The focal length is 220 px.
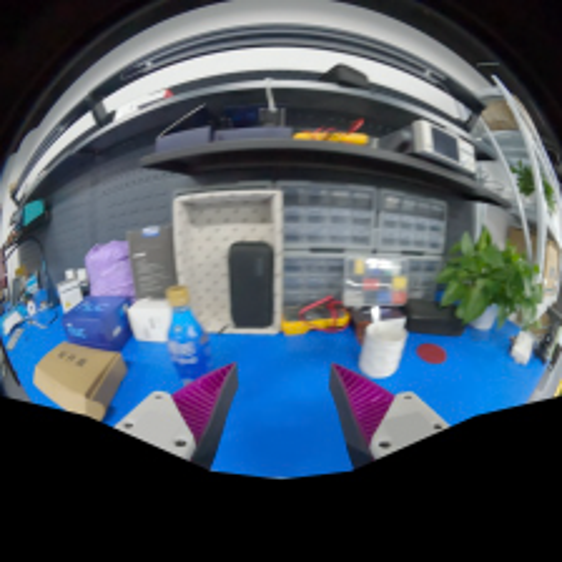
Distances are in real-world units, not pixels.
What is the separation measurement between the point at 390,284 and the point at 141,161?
2.350 ft

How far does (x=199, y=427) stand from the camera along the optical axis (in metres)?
0.075

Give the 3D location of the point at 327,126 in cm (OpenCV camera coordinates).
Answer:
(15.0, -51.1, 58.9)

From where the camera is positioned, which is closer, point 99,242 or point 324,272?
point 324,272

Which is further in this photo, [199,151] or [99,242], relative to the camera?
[99,242]

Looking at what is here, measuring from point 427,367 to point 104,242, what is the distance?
4.031 ft

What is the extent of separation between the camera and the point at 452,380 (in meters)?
0.322

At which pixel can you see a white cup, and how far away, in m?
(382, 347), 0.355 m

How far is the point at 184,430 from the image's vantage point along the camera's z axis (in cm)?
6.5

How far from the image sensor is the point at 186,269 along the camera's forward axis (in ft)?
1.743

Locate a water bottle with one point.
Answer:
(184, 337)

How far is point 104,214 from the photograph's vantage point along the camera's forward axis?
2.227 feet

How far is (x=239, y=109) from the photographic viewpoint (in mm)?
457

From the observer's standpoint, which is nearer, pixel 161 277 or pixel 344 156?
pixel 344 156

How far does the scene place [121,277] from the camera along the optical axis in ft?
1.719

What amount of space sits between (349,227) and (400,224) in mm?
164

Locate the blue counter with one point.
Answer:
[282, 377]

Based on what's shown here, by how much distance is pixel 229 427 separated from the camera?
28.9 centimetres

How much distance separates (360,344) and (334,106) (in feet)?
2.297

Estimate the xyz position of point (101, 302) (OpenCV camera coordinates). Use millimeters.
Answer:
(-522, 65, 465)
